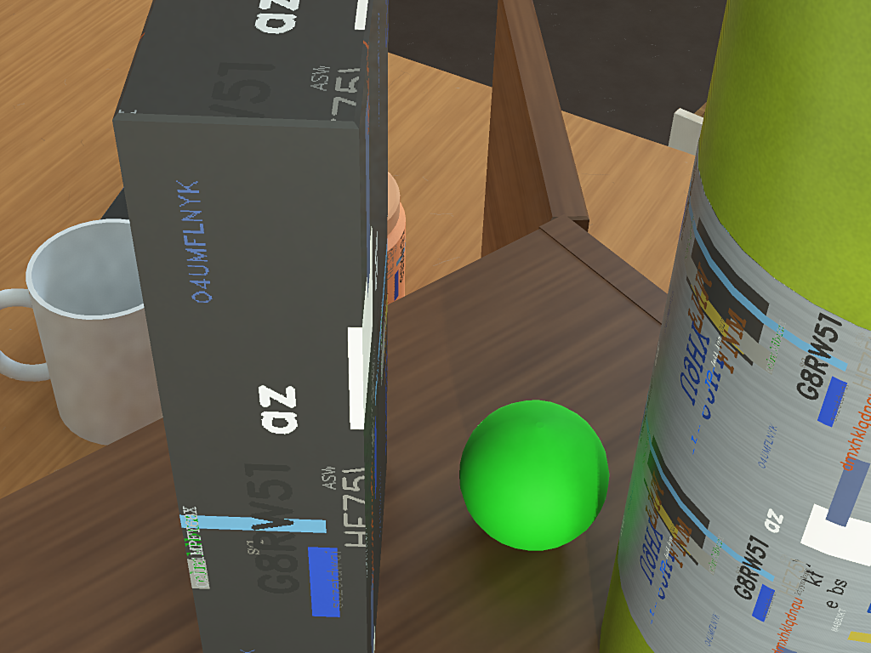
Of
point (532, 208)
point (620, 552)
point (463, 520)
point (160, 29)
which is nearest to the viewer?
point (160, 29)

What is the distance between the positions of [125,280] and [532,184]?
0.36 metres

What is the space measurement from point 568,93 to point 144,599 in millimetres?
2109

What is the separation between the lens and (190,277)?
219mm

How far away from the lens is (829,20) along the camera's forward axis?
183 millimetres

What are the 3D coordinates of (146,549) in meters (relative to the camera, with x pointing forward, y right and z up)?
(0.361, -0.078, -0.060)

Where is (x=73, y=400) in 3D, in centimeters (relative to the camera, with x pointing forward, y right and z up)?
(75.4, -20.3, -4.1)

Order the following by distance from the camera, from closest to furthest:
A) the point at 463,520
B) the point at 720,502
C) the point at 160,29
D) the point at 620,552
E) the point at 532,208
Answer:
the point at 160,29 < the point at 720,502 < the point at 620,552 < the point at 463,520 < the point at 532,208

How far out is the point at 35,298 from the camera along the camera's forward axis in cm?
71.3

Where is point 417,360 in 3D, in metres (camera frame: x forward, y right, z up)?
(0.415, -0.006, -0.010)

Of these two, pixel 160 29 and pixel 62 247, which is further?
pixel 62 247

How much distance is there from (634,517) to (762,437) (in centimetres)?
6.4

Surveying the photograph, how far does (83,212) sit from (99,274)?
154 mm

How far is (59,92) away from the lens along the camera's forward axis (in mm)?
1026

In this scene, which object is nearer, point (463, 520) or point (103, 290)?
point (463, 520)

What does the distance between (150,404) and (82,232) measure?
0.10 metres

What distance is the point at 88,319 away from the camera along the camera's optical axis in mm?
703

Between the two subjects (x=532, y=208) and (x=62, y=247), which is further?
(x=62, y=247)

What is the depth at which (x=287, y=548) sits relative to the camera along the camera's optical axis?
270mm

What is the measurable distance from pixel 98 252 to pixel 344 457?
55.7 cm

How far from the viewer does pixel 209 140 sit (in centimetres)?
20.0

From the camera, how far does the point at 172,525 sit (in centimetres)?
36.7

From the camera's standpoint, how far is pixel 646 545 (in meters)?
0.28
